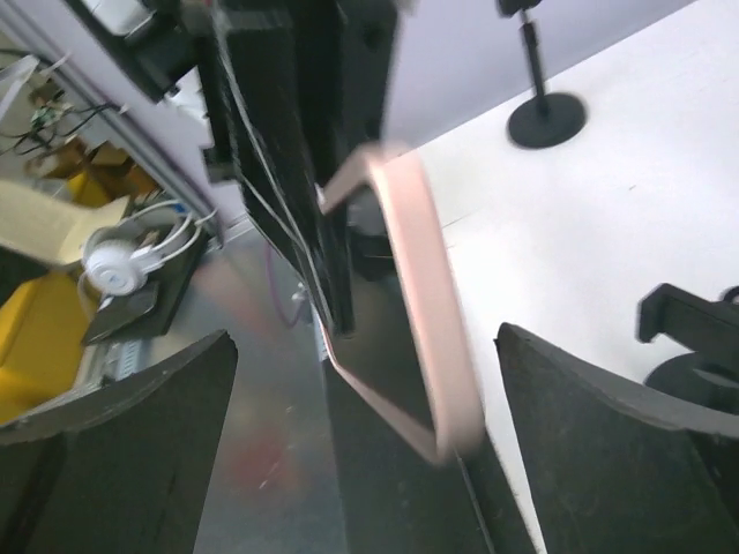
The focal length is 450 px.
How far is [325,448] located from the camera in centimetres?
50.4

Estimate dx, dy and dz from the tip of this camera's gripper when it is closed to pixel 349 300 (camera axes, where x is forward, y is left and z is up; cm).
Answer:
(3.2, 0.7, 1.0)

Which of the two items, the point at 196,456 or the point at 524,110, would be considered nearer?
the point at 196,456

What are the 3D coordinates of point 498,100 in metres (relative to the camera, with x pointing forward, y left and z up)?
(0.820, -0.233, 0.333)

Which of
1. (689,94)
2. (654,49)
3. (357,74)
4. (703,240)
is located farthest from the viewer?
(654,49)

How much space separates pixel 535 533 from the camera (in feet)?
1.23

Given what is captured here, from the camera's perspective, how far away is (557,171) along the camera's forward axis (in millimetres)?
605

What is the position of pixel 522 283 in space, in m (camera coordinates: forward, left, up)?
(0.525, -0.177, 0.000)

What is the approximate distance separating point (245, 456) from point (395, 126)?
599 millimetres

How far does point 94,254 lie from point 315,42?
78.8 centimetres

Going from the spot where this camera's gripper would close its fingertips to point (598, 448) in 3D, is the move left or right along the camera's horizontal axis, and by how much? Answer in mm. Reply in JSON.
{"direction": "right", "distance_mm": 45}

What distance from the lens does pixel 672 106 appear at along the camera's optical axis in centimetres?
58.6

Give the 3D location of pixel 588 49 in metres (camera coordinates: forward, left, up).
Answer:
(0.785, -0.383, 0.412)

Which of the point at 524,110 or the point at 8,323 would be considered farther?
the point at 8,323

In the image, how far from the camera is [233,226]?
87.6cm

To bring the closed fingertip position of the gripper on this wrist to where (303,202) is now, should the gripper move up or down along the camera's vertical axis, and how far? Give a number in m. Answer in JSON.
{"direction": "up", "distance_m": 0.048}

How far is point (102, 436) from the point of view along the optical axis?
76mm

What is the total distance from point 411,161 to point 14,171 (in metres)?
3.60

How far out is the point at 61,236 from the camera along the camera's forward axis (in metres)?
2.27

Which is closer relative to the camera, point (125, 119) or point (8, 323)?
point (125, 119)

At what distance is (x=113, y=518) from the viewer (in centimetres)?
7.9

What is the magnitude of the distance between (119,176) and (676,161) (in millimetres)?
3102

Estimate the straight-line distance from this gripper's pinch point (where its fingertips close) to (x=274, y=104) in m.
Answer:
0.08

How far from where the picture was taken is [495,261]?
56.1 centimetres

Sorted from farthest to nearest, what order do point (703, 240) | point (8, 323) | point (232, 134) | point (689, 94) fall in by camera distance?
point (8, 323) → point (689, 94) → point (703, 240) → point (232, 134)

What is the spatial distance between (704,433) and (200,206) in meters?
0.87

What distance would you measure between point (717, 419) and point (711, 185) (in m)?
0.55
